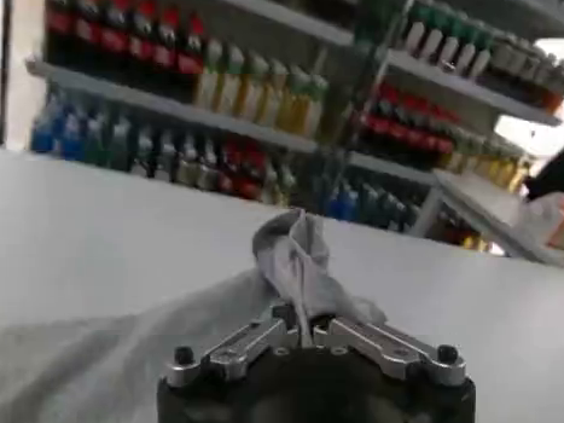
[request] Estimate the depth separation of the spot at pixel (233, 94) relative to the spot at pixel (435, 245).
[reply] roughly 548 millimetres
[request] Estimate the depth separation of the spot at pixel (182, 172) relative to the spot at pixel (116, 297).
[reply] roughly 973 millimetres
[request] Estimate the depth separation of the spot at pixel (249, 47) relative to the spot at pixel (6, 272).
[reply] roughly 1200 millimetres
